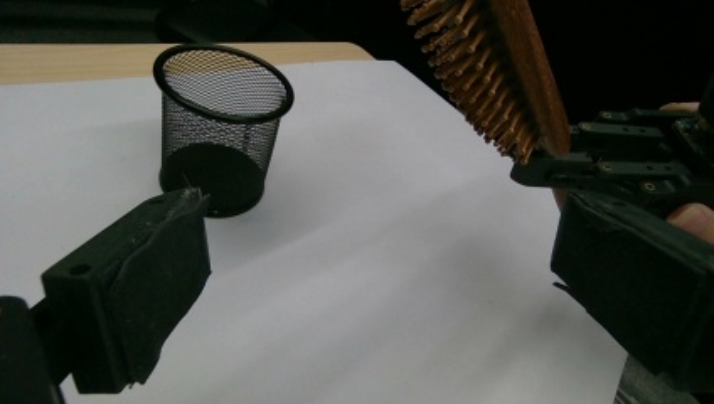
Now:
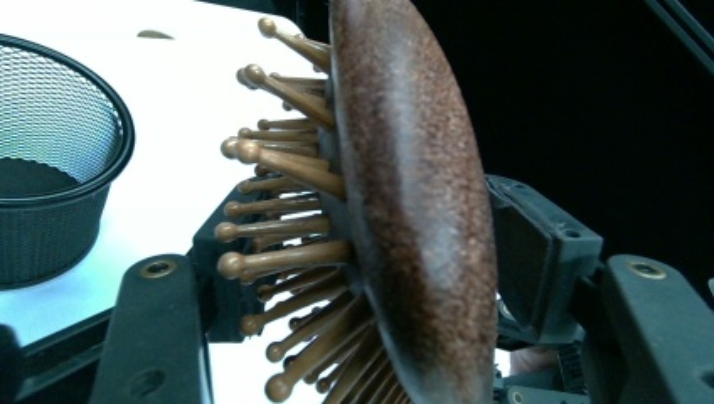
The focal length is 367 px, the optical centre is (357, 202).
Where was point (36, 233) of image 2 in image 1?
[247, 156]
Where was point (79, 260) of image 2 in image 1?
[258, 201]
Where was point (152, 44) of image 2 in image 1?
hidden
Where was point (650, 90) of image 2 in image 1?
out of view
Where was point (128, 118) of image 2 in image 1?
[286, 80]
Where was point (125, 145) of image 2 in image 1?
[289, 93]
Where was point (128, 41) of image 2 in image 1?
hidden
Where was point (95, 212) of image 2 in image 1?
[271, 151]
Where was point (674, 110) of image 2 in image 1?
out of view
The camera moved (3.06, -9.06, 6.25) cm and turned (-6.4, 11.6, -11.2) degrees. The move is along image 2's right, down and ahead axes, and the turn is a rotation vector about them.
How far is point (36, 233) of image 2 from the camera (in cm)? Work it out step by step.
In image 1: (247, 156)
Lens distortion: small
Corrected for the turn = (247, 156) rotated by (6.4, -11.6, 11.2) degrees = (173, 77)
Shift in y = 77 - 233 = -156 px
Pixels from centre = 77 - 202 = -125 px
Depth = (focal length × move down - pixels from centre × move ahead) / shift = (367 × (-9.06) - (-125) × 6.25) / (-156) = (-3325.02 - (-781.25)) / (-156) = -2543.77 / (-156) = 16.3 cm
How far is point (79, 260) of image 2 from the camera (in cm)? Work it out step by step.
In image 1: (258, 201)
Lens distortion: small
Corrected for the turn = (258, 201) rotated by (6.4, -11.6, 11.2) degrees = (178, 129)
Shift in y = 129 - 260 = -131 px
Pixels from centre = 129 - 202 = -73 px
Depth = (focal length × move down - pixels from centre × move ahead) / shift = (367 × (-9.06) - (-73) × 6.25) / (-131) = (-3325.02 - (-456.25)) / (-131) = -2868.77 / (-131) = 21.9 cm
